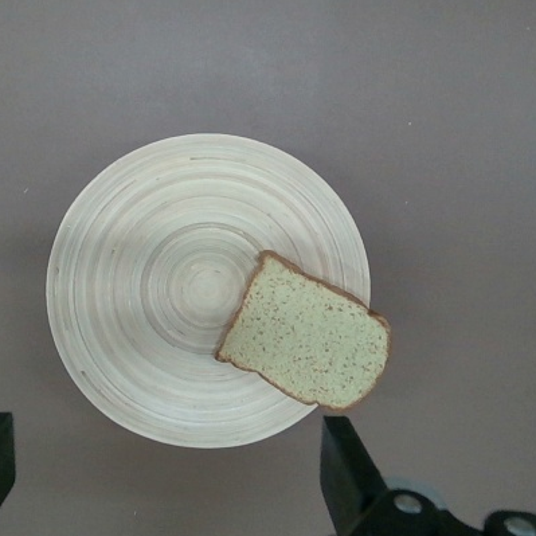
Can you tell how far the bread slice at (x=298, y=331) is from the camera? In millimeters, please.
~478 millimeters

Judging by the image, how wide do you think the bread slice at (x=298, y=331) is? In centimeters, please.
~13.7 centimeters

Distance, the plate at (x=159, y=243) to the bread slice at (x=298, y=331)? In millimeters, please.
~153 millimeters

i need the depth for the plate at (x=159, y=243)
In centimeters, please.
~49.7 centimeters

